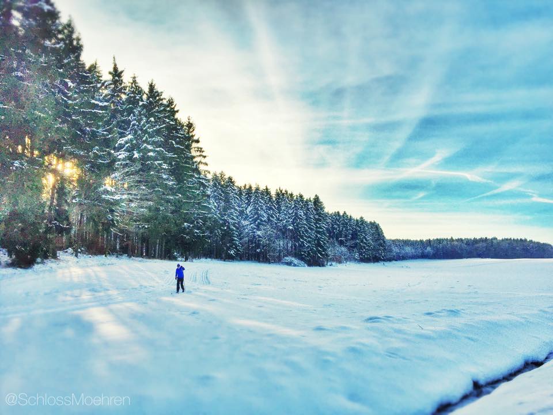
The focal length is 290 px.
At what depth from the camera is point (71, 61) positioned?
21047 millimetres

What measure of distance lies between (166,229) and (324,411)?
95.4ft

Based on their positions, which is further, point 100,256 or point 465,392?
point 100,256

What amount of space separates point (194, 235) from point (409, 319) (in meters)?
30.1

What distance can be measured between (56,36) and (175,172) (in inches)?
646

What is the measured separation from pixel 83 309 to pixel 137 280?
22.3ft

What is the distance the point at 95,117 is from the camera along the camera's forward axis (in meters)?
21.8

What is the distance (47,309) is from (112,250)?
21928mm

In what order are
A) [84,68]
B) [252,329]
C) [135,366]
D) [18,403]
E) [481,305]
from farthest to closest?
[84,68], [481,305], [252,329], [135,366], [18,403]

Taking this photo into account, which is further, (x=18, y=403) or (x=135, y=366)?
(x=135, y=366)

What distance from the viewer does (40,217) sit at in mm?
15219

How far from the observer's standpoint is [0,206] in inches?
516

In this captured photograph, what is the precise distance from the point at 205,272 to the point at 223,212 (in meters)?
27.4

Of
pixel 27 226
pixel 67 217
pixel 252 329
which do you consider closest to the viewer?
pixel 252 329

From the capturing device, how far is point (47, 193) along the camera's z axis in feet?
61.7

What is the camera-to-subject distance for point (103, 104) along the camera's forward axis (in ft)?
72.7

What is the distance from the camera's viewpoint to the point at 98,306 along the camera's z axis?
29.2 ft

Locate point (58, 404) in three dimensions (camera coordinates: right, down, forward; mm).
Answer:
(-2866, 2594, 3812)

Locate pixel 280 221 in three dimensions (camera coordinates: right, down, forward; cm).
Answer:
(78, 293, 6019)

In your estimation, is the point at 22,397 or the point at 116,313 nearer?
the point at 22,397

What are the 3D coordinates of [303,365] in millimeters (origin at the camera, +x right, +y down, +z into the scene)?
(448, 2634, 4848)

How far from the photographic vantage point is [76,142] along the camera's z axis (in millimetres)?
20016

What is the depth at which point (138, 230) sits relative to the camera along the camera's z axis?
28297mm
